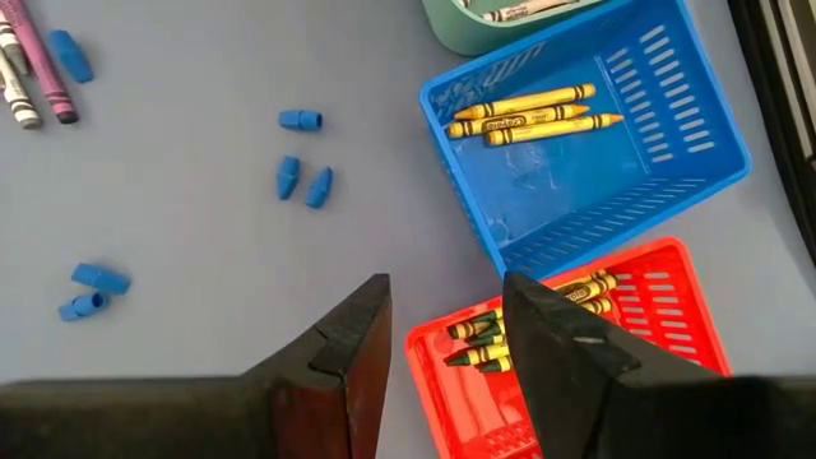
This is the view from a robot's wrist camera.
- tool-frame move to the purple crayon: left 21 cm, then up 7 cm, then forward 14 cm
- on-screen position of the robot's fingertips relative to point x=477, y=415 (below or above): above
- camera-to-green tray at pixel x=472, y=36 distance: 22 cm
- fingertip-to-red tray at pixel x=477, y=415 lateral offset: right 3 cm
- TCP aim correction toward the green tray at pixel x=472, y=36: right 2 cm, then up 7 cm
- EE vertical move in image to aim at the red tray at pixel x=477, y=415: down
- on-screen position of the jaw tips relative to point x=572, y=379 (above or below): above
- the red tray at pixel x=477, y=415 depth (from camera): 25 cm
